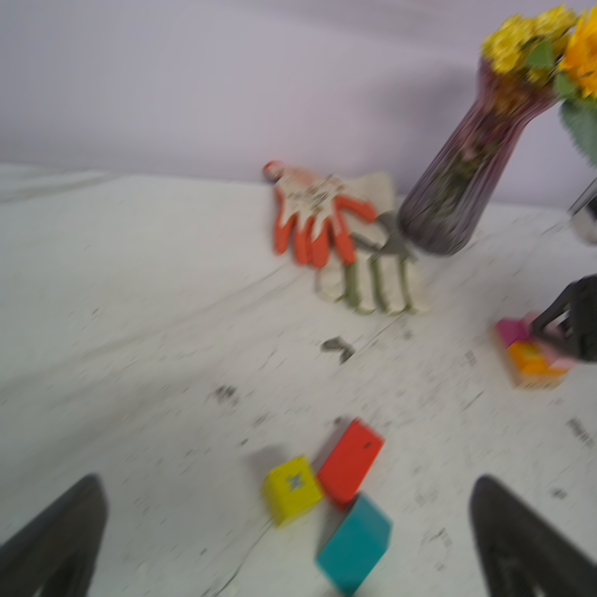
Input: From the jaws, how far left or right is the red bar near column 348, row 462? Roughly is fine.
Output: Right: 5 cm
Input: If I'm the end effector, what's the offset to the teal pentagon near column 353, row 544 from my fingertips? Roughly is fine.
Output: Right: 4 cm, down: 16 cm, forward: 8 cm
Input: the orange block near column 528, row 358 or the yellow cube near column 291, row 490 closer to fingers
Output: The yellow cube
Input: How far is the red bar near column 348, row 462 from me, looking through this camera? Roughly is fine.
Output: 28 cm
